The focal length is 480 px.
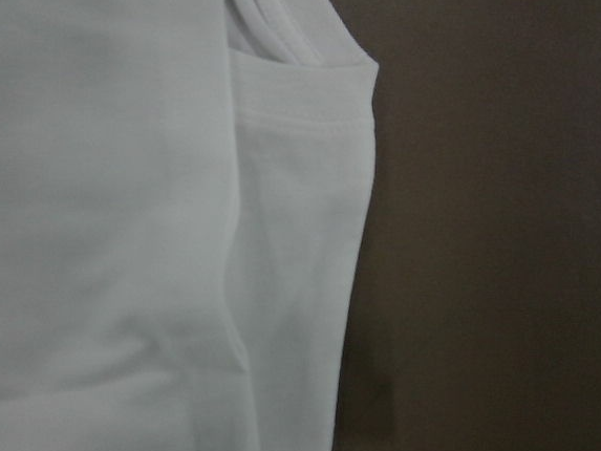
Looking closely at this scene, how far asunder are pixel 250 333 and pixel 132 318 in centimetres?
3.8

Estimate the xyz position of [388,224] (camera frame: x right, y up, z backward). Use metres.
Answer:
(0.034, 0.000, -0.187)

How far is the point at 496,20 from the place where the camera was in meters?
0.217

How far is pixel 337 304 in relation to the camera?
17.3 cm

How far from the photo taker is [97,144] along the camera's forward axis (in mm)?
153

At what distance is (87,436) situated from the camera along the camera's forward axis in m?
0.140

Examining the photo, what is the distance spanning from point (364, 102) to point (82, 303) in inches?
4.70

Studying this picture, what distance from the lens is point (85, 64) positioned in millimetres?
155

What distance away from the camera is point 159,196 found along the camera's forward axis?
0.513 ft

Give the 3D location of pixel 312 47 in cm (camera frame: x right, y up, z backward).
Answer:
(0.4, 6.7, -18.2)

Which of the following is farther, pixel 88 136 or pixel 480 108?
pixel 480 108

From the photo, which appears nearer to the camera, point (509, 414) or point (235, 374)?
point (235, 374)

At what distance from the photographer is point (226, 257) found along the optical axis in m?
0.157

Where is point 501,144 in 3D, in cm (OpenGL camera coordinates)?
(8.8, 3.6, -21.0)

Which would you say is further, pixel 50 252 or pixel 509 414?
pixel 509 414

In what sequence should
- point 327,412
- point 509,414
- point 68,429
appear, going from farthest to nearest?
point 509,414, point 327,412, point 68,429

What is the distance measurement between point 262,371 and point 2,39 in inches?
5.19

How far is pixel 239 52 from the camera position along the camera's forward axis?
0.564 feet

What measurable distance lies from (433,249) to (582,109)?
0.360ft

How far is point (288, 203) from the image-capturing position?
0.170 meters

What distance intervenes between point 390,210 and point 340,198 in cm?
2.5

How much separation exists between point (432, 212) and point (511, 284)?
0.047m

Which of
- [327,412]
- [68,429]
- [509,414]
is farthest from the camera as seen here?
[509,414]
